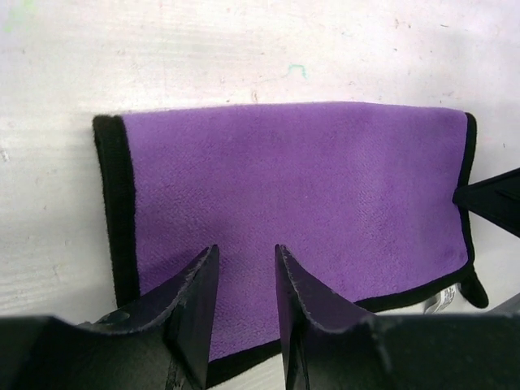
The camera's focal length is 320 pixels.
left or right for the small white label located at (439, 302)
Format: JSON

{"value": "right"}

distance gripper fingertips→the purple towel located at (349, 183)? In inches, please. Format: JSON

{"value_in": 3.7}

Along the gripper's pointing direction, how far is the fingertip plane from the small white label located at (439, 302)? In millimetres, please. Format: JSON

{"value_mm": 23}

